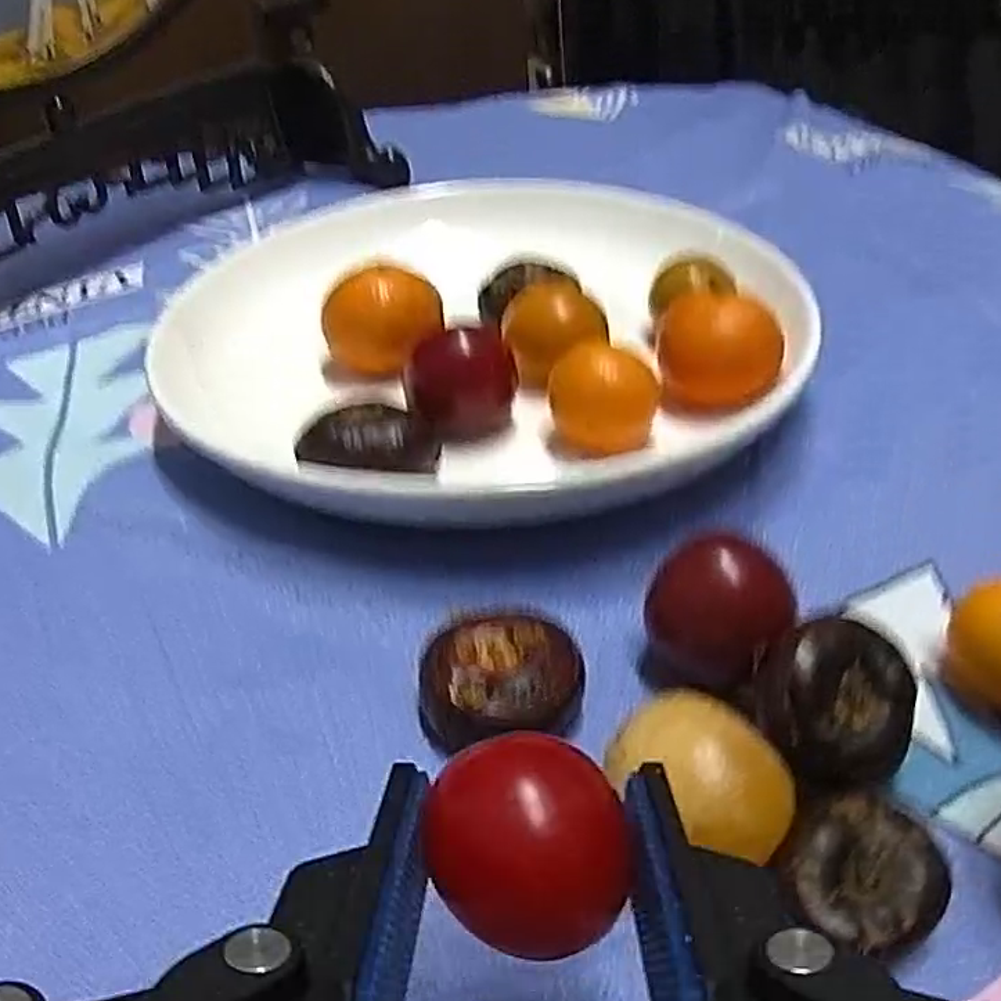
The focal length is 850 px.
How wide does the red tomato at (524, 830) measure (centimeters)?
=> 2.7 centimeters
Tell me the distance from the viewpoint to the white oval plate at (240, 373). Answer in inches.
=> 12.4 inches
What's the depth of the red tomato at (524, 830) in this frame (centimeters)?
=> 10.4 centimeters
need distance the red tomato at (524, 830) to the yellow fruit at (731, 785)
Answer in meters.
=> 0.071 meters
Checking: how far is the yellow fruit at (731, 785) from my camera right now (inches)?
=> 6.3 inches
